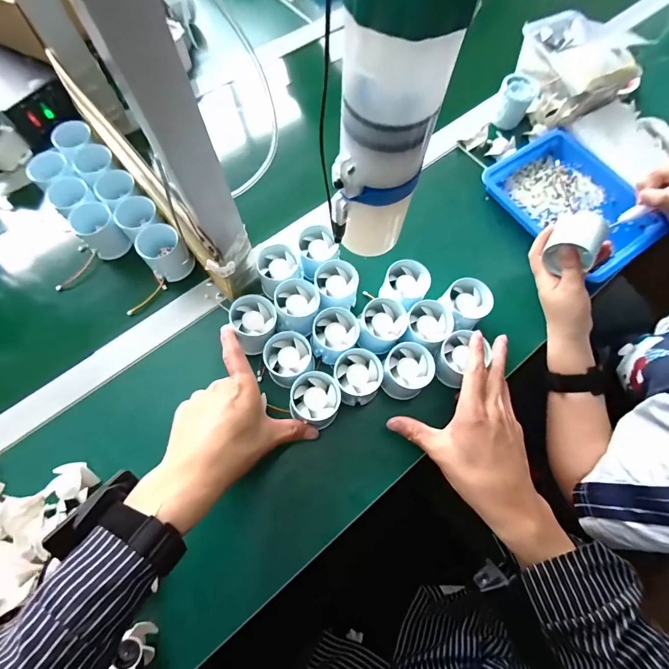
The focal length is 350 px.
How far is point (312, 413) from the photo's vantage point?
1.196ft

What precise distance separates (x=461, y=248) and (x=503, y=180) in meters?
0.125

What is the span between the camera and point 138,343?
0.474m

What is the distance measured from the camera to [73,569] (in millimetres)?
219

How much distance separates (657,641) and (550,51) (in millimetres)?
750

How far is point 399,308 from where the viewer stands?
1.301 feet

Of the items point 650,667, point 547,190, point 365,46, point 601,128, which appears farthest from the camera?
point 601,128

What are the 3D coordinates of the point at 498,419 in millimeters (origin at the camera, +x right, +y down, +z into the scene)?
(156, 81, 331)

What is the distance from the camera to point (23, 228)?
4.811 ft

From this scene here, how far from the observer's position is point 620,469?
1.167 feet

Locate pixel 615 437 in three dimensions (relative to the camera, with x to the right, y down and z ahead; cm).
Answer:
(31.0, 11.3, 38.2)

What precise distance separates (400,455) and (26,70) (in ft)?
2.555

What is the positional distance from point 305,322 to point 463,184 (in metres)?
0.352

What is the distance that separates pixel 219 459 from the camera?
0.288 meters

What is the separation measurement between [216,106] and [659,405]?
0.853m

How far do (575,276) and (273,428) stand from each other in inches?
14.69

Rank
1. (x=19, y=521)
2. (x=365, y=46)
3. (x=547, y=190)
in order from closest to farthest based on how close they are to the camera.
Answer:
(x=365, y=46) → (x=19, y=521) → (x=547, y=190)

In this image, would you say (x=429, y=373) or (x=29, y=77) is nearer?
(x=429, y=373)

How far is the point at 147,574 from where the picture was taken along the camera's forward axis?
9.01 inches

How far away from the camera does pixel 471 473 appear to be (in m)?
0.320

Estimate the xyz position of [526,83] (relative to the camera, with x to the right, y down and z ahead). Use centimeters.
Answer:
(29.8, -38.7, 53.7)

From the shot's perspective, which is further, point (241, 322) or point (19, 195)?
point (19, 195)
